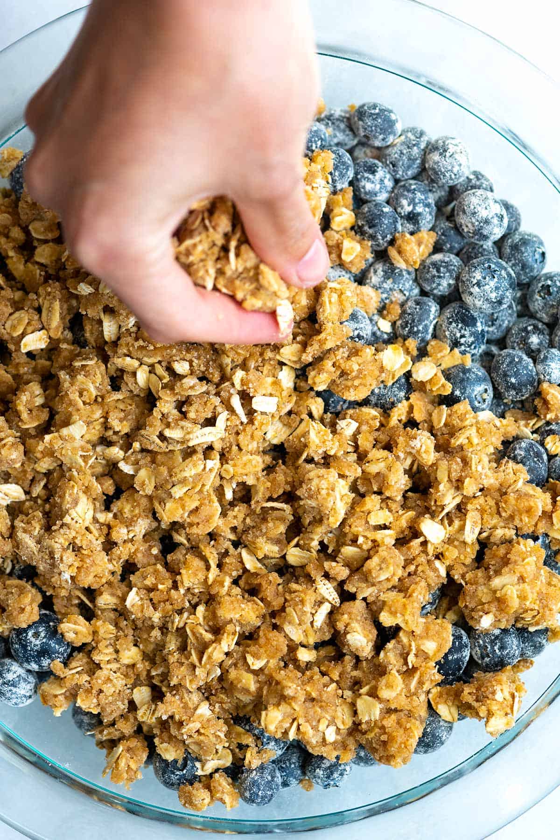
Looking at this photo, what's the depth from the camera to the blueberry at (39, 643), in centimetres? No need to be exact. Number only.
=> 32
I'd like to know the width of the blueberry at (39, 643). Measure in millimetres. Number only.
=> 15
